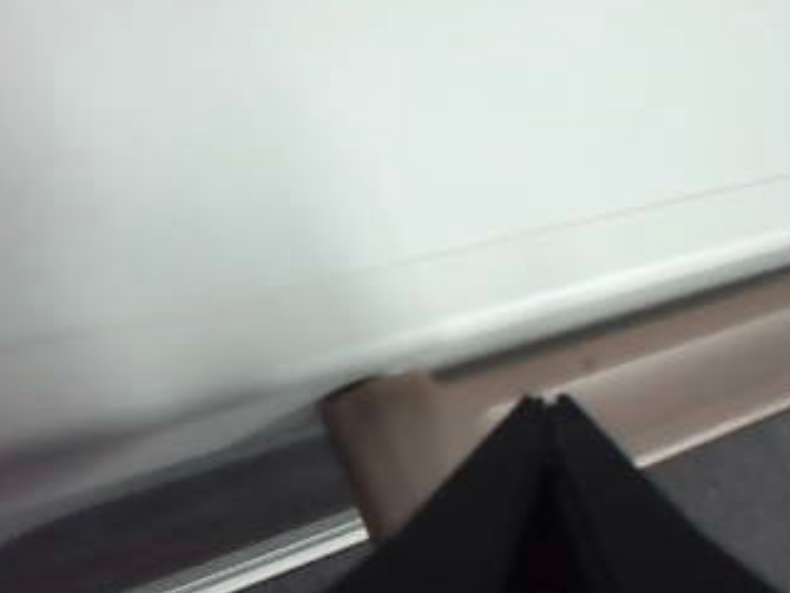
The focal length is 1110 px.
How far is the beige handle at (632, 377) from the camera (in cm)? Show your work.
Real size ≈ 2.5 cm
Edge pixels: (616, 320), (656, 460)
Size in pixels = √((656 − 616)² + (460 − 320)²) = 146 px
Depth = focal length × real size ÷ size in pixels = 1110 × 2.5 ÷ 146 = 19.0 cm
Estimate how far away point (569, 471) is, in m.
0.108
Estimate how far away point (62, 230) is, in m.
0.144
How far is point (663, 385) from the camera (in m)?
0.197
